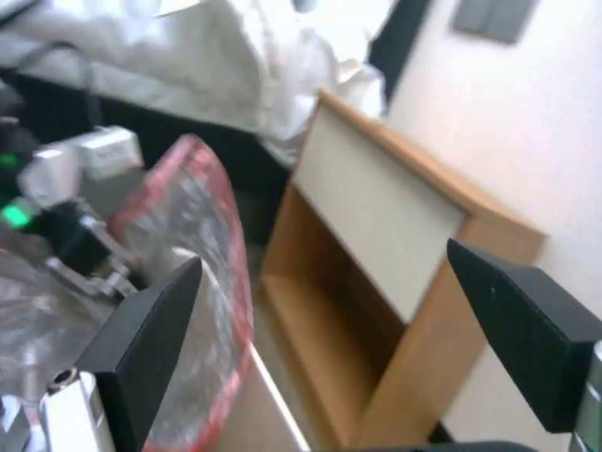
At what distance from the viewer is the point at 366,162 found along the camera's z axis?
53.7 cm

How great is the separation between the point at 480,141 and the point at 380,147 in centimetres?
35.2

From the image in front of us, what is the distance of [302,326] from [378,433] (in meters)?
0.24

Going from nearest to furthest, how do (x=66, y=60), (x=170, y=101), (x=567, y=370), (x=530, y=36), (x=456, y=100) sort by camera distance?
(x=567, y=370) → (x=66, y=60) → (x=170, y=101) → (x=530, y=36) → (x=456, y=100)

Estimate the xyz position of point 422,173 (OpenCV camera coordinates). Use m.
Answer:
(0.176, -0.060, 0.437)

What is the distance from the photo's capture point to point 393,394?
19.67 inches

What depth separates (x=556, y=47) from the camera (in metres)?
0.61

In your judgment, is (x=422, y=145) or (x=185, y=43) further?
(x=422, y=145)

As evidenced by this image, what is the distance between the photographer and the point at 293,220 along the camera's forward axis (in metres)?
0.76

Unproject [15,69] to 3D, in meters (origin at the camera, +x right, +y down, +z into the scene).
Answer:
(-0.415, -0.175, 0.440)

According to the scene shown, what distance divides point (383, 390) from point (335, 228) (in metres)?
0.23

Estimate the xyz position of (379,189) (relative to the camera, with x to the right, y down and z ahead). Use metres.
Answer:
(0.132, -0.050, 0.511)

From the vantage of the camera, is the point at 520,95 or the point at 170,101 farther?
the point at 520,95

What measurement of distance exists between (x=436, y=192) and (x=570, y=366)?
387mm

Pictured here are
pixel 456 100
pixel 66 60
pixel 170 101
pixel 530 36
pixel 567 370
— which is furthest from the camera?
pixel 456 100

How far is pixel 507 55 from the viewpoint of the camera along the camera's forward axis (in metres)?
0.68

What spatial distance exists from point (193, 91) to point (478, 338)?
2.181ft

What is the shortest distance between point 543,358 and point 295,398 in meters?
0.62

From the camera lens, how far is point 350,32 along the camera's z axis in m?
0.77

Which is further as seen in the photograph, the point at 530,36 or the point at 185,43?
the point at 530,36

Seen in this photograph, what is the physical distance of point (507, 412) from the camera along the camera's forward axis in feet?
2.04

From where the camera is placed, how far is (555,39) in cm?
60.9

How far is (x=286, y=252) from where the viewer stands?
2.613 feet
